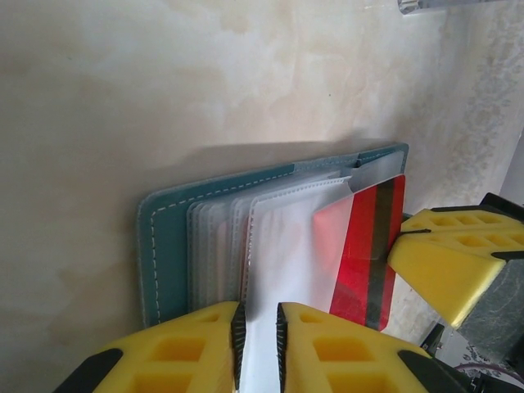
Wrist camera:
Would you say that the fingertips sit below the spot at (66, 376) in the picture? nope
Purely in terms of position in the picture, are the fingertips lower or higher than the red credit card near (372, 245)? lower
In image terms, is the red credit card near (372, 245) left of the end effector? nope
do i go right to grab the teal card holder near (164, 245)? nope
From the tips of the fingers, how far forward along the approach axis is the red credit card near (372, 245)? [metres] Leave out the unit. 0.046
